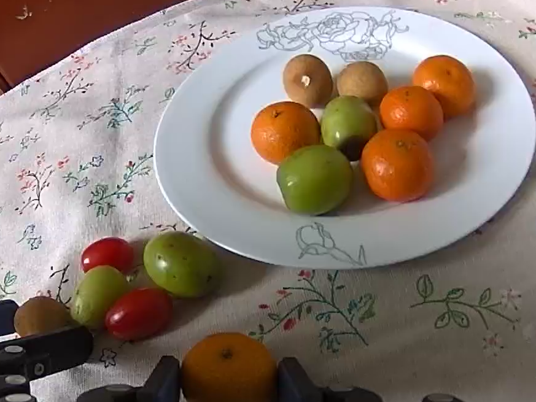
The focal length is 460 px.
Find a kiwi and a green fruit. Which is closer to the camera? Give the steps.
Kiwi: at (308, 81), depth: about 22.1 cm
Green fruit: at (315, 178), depth: about 18.1 cm
Depths: 18.1 < 22.1
Closer: green fruit
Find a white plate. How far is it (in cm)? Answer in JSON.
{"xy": [219, 186], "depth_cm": 22.0}
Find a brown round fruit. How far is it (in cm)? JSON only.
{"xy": [42, 314], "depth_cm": 20.0}
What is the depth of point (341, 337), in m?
0.170
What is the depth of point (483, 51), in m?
0.211
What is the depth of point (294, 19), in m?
0.278
